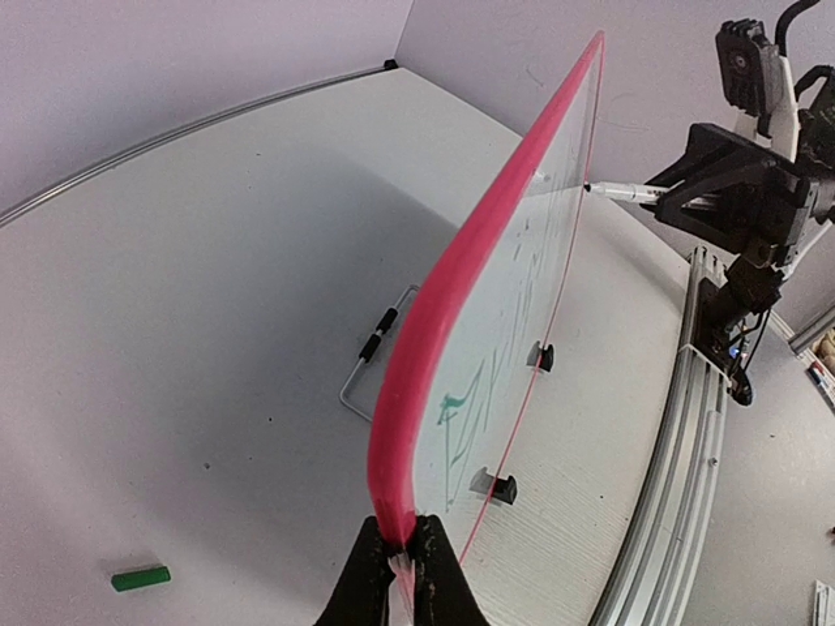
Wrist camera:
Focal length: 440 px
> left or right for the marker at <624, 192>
right
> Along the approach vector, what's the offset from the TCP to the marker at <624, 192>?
6.0 in
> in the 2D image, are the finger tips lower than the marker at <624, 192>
yes
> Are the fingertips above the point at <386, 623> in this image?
yes
